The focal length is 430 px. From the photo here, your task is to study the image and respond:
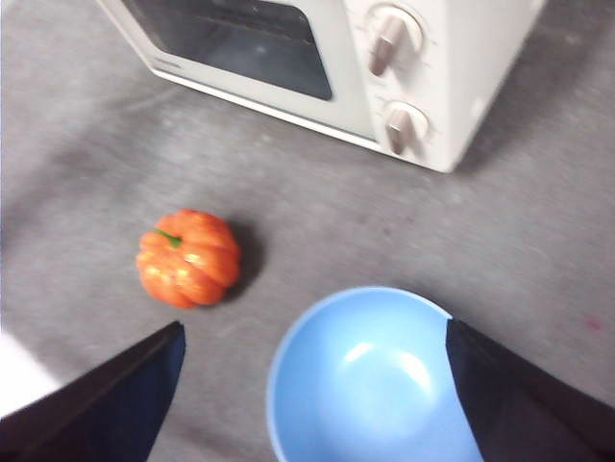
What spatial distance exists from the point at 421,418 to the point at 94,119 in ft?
1.636

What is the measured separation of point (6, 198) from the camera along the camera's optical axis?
51.4 centimetres

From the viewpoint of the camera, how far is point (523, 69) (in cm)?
40.6

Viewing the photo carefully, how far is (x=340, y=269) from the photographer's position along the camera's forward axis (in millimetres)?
360

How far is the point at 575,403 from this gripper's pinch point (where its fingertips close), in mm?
64

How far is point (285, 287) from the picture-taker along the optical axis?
367 millimetres

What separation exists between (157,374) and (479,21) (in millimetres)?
268

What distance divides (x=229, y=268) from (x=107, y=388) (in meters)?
0.272

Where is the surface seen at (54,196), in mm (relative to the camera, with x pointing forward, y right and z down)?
(494, -296, -37)

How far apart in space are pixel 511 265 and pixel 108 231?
0.381 m

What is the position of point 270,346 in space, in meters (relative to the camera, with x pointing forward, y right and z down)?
(0.346, -0.036, 0.094)

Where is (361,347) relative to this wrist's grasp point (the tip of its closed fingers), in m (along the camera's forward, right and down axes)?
(0.192, 0.033, 0.056)

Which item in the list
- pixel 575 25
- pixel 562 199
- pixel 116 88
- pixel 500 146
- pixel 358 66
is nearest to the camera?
pixel 358 66

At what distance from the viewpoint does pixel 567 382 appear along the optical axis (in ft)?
0.924

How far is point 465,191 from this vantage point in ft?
1.194

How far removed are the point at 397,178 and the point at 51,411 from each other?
1.119 feet

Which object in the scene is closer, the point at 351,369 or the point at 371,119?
the point at 351,369

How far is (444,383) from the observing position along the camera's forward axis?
29.1 cm

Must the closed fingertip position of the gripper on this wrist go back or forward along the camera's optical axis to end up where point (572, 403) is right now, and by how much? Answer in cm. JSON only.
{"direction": "back", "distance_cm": 4.5}

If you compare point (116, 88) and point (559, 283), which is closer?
point (559, 283)

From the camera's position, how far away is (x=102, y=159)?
1.645 ft

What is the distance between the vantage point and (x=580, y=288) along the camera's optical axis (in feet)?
1.002

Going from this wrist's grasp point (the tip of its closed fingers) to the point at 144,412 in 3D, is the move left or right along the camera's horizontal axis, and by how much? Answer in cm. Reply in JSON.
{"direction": "left", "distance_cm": 4.0}

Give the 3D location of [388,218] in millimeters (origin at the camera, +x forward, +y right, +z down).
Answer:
(371, 63, -10)

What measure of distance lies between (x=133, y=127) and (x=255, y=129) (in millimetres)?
160

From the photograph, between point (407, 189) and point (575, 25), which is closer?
point (407, 189)

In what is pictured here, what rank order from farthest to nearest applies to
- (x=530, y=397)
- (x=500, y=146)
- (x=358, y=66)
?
(x=500, y=146), (x=358, y=66), (x=530, y=397)
